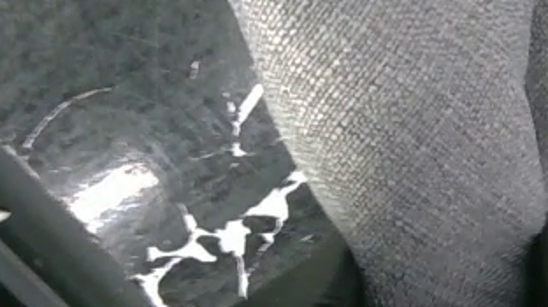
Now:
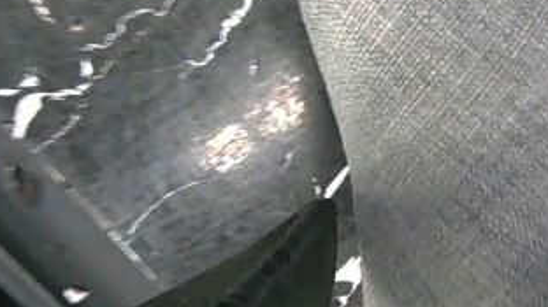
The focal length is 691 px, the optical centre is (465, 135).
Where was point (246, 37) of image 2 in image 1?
out of view
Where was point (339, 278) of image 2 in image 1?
[262, 210]
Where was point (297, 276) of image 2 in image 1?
on the gripper
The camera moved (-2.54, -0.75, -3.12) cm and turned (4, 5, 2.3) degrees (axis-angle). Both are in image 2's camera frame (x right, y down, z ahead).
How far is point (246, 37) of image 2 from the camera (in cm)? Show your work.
Match in image 1: out of view, so can't triangulate
Estimated depth ≈ 15.7 cm
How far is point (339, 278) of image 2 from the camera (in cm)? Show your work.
Match in image 1: (262, 210)
Lens distortion: small
Without the rotation = (262, 210) rotated by (-4, -5, -2.3) degrees = (196, 272)
Shift in x = 196 - 339 = -143 px
Pixels from centre = 196 - 465 = -269 px
Depth = (focal length · move right - pixels from centre · move ahead) / shift = (691 · (-2.54) - (-269) · (-3.12)) / (-143) = (-1755.14 - 839.28) / (-143) = -2594.42 / (-143) = 18.1 cm
